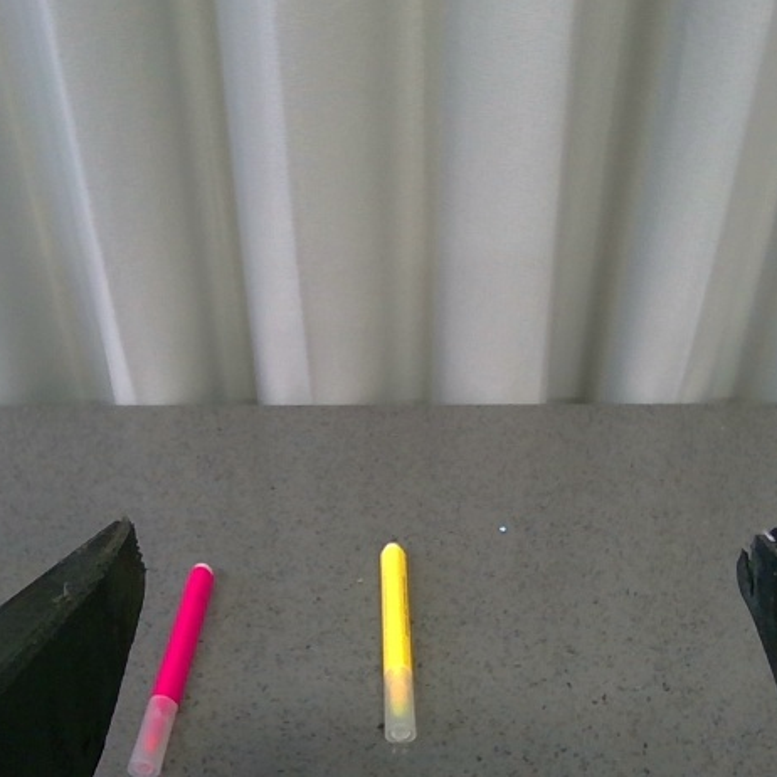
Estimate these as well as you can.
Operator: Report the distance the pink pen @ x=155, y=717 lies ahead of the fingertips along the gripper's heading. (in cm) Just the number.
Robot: 14.4
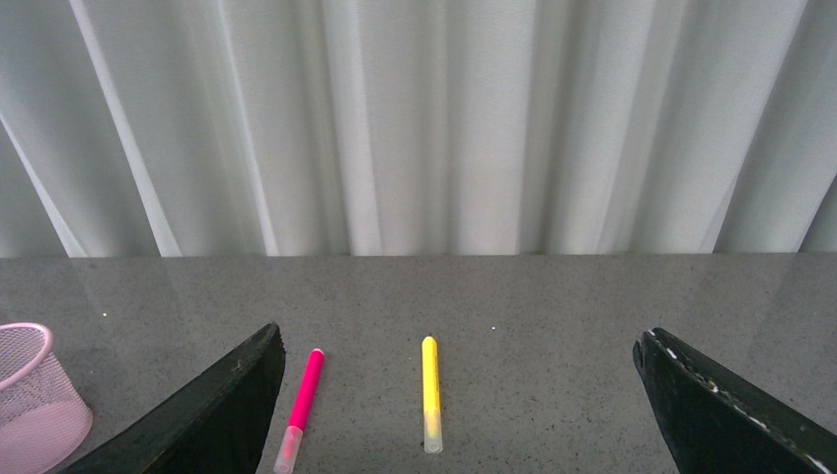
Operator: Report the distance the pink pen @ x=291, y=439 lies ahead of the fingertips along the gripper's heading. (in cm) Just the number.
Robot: 14.4
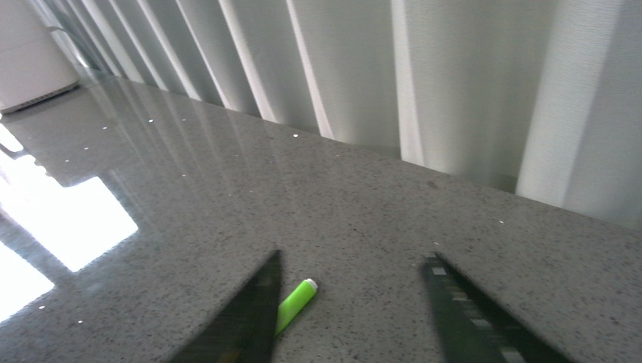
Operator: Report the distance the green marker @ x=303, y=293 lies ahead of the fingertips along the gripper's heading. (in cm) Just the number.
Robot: 12.3
